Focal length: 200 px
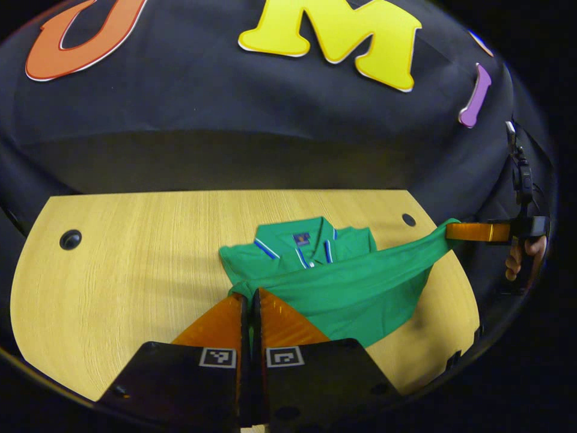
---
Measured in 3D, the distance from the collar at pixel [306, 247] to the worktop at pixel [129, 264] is 0.346 meters.
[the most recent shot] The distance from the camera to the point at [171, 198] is 0.378 meters.
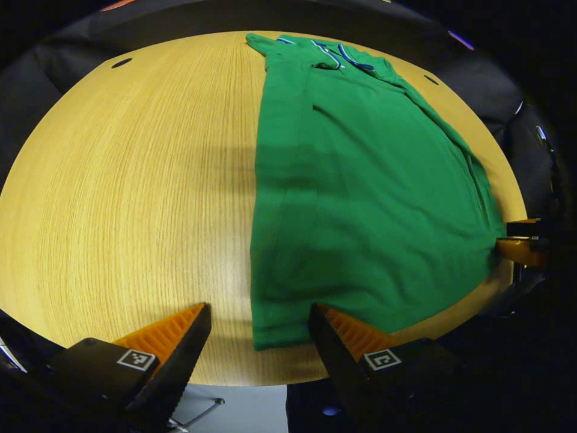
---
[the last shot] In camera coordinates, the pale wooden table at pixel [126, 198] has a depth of 0.115 meters.
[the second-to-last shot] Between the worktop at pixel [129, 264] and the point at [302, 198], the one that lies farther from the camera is the point at [302, 198].
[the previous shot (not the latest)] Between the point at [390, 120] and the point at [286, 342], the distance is 0.473 meters.
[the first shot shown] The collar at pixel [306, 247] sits 0.374 meters from the camera.
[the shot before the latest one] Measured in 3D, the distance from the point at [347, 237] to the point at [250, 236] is 0.204 meters.
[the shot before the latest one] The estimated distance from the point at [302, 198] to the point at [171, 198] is 0.317 meters.
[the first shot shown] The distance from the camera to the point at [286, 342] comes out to 0.082 meters.
